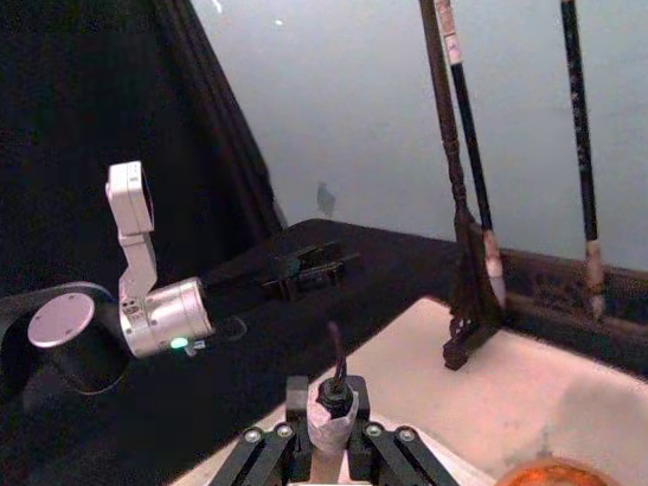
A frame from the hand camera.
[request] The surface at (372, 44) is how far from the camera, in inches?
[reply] About 25.0 in
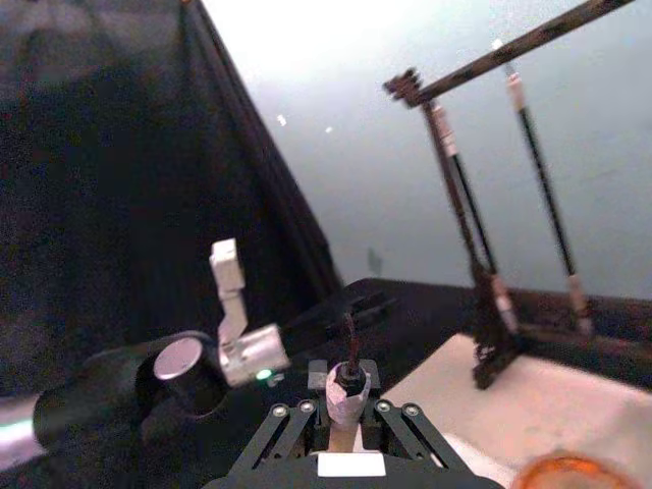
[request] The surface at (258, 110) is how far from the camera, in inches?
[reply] About 43.3 in
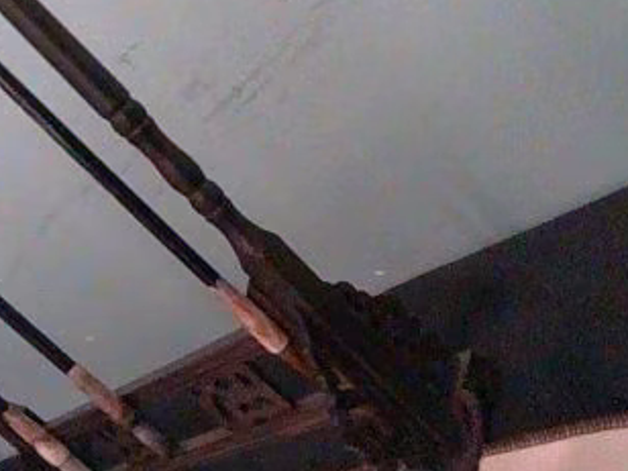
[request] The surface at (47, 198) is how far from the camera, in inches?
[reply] About 22.9 in
